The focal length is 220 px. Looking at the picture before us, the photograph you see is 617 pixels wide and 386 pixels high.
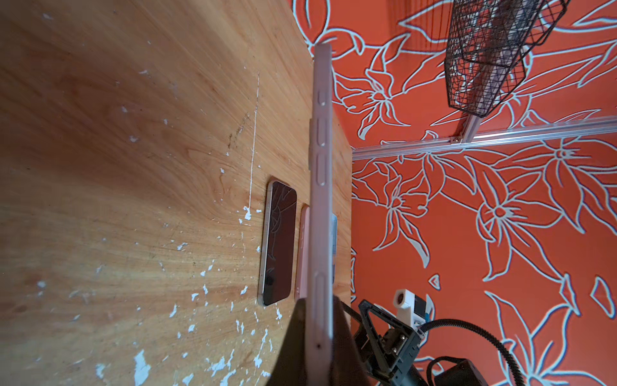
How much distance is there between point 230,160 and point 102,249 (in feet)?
0.405

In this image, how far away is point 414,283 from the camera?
69.7cm

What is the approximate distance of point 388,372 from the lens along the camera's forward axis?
0.926 ft

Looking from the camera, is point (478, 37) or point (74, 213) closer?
point (74, 213)

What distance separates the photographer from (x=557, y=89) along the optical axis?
549mm

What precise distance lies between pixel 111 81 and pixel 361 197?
786 millimetres

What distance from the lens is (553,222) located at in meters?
0.617

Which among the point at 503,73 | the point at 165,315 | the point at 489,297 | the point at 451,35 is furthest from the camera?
the point at 489,297

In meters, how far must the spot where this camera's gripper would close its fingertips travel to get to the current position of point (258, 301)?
0.192

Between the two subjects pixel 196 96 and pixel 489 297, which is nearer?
pixel 196 96

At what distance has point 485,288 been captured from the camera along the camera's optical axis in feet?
2.058

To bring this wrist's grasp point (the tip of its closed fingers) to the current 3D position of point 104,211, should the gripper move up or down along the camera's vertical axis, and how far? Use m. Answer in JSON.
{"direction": "up", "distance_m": 0.036}

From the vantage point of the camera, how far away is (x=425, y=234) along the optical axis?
72.9cm

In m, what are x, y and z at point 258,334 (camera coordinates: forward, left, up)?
(0.255, 0.065, -0.164)

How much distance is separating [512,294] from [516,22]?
24.66 inches

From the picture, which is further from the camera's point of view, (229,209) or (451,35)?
(451,35)

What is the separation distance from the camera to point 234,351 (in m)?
0.218

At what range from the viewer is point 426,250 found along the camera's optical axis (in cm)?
71.3

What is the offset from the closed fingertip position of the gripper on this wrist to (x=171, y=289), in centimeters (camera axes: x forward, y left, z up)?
(6.9, 10.7, -2.2)

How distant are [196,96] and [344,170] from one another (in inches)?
21.67

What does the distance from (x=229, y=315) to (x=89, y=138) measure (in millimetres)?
177

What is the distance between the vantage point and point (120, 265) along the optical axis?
135 mm

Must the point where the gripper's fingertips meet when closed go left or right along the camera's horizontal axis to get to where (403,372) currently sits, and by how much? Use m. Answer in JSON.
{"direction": "right", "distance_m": 0.125}

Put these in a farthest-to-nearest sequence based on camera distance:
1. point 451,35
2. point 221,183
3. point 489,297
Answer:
point 489,297, point 451,35, point 221,183

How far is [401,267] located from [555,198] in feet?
1.572

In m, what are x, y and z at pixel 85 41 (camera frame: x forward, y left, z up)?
(0.126, 0.133, 0.078)

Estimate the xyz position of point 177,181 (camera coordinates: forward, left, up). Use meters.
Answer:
(0.173, 0.109, 0.003)
